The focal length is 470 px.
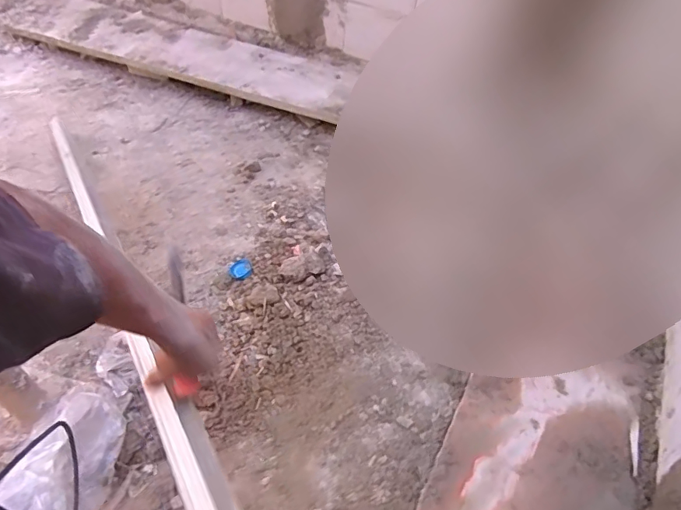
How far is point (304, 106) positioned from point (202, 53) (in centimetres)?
50.1

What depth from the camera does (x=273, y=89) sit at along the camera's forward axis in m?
1.64

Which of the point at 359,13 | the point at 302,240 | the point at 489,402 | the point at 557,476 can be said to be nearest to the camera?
the point at 557,476

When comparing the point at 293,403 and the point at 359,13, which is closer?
the point at 293,403

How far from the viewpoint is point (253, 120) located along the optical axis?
1.69 m

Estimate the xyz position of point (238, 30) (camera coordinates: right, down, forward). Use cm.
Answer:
(-40.3, -88.7, 184.5)

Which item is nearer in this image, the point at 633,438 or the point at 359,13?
the point at 633,438

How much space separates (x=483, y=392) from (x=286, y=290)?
0.51 metres

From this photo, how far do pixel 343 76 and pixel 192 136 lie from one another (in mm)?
576

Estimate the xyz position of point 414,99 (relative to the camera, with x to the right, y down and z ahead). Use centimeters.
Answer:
(25.1, -52.7, 158.5)

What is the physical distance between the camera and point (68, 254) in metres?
0.32

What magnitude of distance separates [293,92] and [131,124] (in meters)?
0.59

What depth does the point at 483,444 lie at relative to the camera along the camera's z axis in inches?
31.72

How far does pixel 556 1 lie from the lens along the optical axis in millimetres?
1306

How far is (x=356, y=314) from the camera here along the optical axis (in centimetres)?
107.7

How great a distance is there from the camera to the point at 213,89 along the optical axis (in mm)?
1732

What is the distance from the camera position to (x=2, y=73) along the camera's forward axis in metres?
1.83

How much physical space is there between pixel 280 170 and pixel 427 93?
0.56m

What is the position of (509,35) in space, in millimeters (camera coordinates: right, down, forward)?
(506, -659, 1400)

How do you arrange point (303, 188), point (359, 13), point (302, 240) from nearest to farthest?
point (302, 240) < point (303, 188) < point (359, 13)

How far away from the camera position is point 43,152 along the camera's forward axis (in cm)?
147.9

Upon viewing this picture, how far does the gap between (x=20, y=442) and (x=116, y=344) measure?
23.9cm

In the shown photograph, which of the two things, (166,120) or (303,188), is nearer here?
(303,188)
